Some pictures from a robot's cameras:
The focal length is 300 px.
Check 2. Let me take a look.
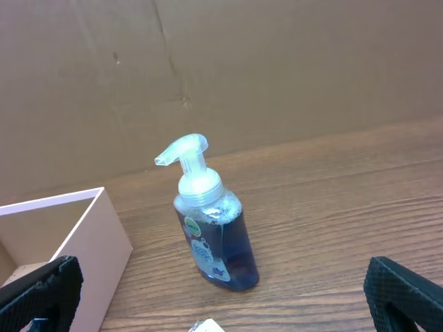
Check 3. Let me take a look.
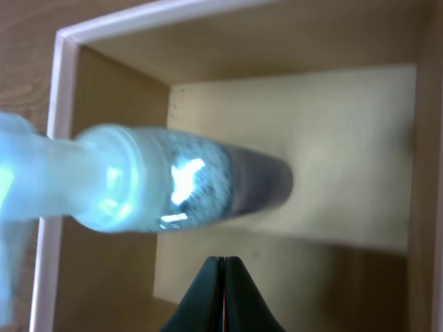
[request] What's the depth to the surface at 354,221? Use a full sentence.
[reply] The photo places the surface at 354,221 at a depth of 19 centimetres.
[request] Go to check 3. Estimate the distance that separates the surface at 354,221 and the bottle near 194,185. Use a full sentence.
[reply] Taking depth into account, the surface at 354,221 and the bottle near 194,185 are 12 centimetres apart.
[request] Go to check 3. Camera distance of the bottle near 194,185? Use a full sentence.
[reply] The distance between the lens and the bottle near 194,185 is 12 centimetres.
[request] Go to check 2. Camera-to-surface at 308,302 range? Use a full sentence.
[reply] The surface at 308,302 lies at roughly 29 centimetres from the camera.
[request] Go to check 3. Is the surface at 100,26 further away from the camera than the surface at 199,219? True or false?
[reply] True.
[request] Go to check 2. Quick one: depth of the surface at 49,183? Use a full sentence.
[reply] The surface at 49,183 appears at a camera distance of 69 centimetres.
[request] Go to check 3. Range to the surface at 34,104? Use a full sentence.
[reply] The distance between the lens and the surface at 34,104 is 36 centimetres.
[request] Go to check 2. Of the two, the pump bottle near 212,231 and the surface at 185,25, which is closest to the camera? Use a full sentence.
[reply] In the depth comparison of the pump bottle near 212,231 and the surface at 185,25, the closer one is the pump bottle near 212,231.
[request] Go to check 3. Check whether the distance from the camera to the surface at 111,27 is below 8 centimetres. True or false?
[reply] False.
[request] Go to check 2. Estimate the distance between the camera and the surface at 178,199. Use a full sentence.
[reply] The surface at 178,199 has a depth from the camera of 30 centimetres.
